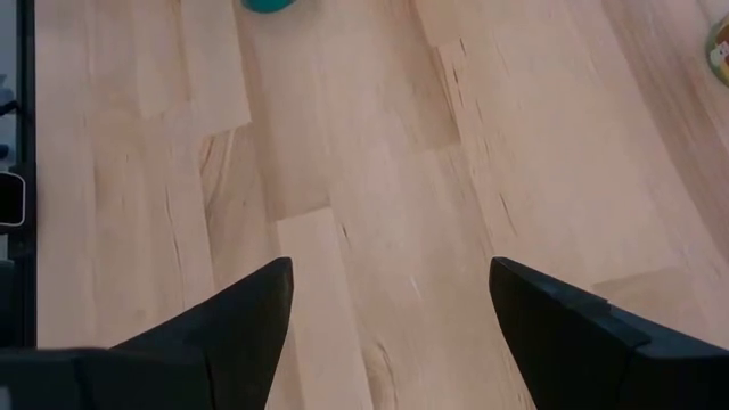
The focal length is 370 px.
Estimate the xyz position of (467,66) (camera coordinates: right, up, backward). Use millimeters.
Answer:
(73, 97, -251)

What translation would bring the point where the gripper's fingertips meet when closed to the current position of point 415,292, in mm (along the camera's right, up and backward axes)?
(23, -33, -118)

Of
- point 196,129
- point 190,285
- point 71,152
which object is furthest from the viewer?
point 71,152

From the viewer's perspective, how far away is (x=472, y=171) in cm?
23.6

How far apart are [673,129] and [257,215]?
0.266 metres

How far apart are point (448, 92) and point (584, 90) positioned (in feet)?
0.278

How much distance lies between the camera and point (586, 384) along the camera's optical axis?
69 millimetres

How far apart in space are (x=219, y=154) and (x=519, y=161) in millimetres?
210

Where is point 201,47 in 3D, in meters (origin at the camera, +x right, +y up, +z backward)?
(-0.130, 0.131, -0.299)

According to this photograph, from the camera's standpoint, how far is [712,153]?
0.692ft

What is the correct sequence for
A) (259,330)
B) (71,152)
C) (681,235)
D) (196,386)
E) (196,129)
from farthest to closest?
(71,152), (196,129), (681,235), (259,330), (196,386)

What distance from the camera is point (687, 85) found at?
221 millimetres

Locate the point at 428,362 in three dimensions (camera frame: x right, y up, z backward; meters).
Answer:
(0.040, -0.091, -0.218)

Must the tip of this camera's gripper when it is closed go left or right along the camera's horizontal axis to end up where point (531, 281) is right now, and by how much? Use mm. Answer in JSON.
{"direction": "right", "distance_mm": 30}

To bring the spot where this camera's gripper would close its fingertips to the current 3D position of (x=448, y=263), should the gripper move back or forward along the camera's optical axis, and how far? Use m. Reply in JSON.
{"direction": "forward", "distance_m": 0.118}

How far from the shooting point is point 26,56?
13.29 inches

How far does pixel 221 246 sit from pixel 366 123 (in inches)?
5.23

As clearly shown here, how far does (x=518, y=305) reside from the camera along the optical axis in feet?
0.298

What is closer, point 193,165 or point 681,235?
point 681,235

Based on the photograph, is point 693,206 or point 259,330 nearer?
point 259,330

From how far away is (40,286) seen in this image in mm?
283

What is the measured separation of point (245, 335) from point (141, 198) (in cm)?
25.6

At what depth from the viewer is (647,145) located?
21.9 centimetres

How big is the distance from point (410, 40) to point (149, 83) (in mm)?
213

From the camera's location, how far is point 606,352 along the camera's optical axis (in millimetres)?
64

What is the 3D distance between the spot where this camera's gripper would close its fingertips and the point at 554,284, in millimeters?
42
